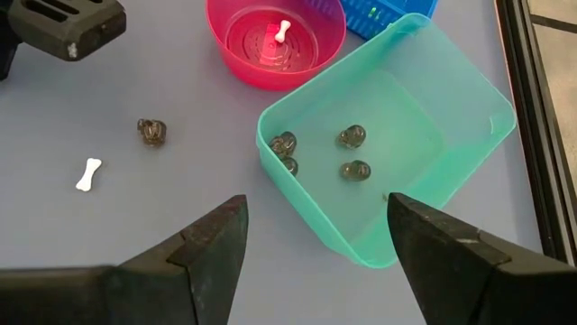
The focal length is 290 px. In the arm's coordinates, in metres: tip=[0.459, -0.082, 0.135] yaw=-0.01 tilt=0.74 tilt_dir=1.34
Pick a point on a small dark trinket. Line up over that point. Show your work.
Small dark trinket: at (151, 126)
Spot straight below the gripper: (268, 243)
Error right in the picture ≈ -0.097 m
Error up in the picture ≈ 0.084 m
Picture right, in the arm's axes = (cos(yaw), sin(yaw)) = (cos(-0.01), sin(-0.01)) = (1.000, -0.010)
Picture up, in the arm's axes = (-sin(yaw), cos(yaw)) = (0.010, 1.000)
Move = error right × picture right + error up × picture up = -0.097 × (1.000, -0.010) + 0.084 × (0.010, 1.000) = (-0.096, 0.085) m
Target = tip + move = (0.459, -0.082) + (-0.096, 0.085) = (0.363, 0.003) m
Length of the move = √((-0.096)² + 0.085²) = 0.128 m
Lined up already (within 0.02 m)? 0.128 ≥ 0.02, so no
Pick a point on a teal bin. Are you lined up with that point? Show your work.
Teal bin: at (406, 88)
Spot straight below the gripper: (268, 243)
Error right in the picture ≈ 0.136 m
Error up in the picture ≈ 0.154 m
Picture right, in the arm's axes = (cos(yaw), sin(yaw)) = (cos(-0.01), sin(-0.01)) = (1.000, -0.010)
Picture up, in the arm's axes = (-sin(yaw), cos(yaw)) = (0.010, 1.000)
Move = error right × picture right + error up × picture up = 0.136 × (1.000, -0.010) + 0.154 × (0.010, 1.000) = (0.138, 0.153) m
Target = tip + move = (0.459, -0.082) + (0.138, 0.153) = (0.597, 0.071) m
Length of the move = √(0.138² + 0.153²) = 0.206 m
Lined up (within 0.02 m)? 0.206 ≥ 0.02, so no
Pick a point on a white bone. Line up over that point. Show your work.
White bone: at (285, 23)
Spot straight below the gripper: (268, 243)
Error right in the picture ≈ 0.008 m
Error up in the picture ≈ 0.204 m
Picture right, in the arm's axes = (cos(yaw), sin(yaw)) = (cos(-0.01), sin(-0.01)) = (1.000, -0.010)
Picture up, in the arm's axes = (-sin(yaw), cos(yaw)) = (0.010, 1.000)
Move = error right × picture right + error up × picture up = 0.008 × (1.000, -0.010) + 0.204 × (0.010, 1.000) = (0.010, 0.204) m
Target = tip + move = (0.459, -0.082) + (0.010, 0.204) = (0.469, 0.122) m
Length of the move = √(0.010² + 0.204²) = 0.204 m
Lined up already (within 0.02 m)? 0.204 ≥ 0.02, so no
